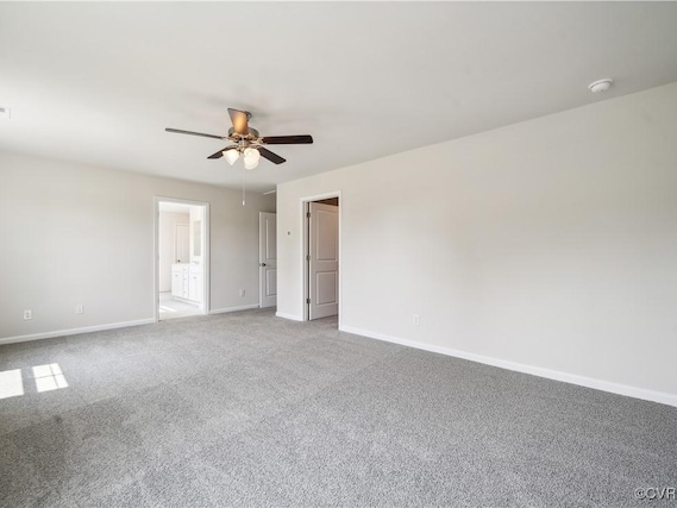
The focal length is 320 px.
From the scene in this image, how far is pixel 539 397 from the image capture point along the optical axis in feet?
8.75

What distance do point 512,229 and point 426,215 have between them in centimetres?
95

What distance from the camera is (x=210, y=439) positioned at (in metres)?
2.01

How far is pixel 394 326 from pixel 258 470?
9.14ft

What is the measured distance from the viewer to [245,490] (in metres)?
1.59

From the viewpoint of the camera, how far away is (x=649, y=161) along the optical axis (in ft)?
8.61

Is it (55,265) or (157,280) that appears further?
(157,280)

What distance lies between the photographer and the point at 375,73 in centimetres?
232

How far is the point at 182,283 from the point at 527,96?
733 cm

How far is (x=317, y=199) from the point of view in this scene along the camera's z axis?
17.5 ft

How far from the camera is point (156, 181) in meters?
5.22

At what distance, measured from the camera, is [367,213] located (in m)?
4.54

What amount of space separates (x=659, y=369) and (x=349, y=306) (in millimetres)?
3208

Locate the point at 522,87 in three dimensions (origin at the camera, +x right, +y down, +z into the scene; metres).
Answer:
(1.43, -1.30, 2.56)

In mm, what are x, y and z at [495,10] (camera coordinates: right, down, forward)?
(833, -1302, 1743)

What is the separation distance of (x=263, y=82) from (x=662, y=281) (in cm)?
343

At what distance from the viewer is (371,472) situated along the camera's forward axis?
5.73 ft

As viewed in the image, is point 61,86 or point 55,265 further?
point 55,265

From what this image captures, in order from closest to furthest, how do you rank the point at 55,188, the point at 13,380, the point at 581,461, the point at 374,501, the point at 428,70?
the point at 374,501
the point at 581,461
the point at 428,70
the point at 13,380
the point at 55,188

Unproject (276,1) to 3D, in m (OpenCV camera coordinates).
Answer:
(-0.32, -1.30, 1.65)

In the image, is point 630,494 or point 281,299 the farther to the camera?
point 281,299

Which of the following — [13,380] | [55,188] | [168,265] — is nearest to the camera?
[13,380]

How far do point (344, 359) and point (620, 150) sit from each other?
3.15 metres
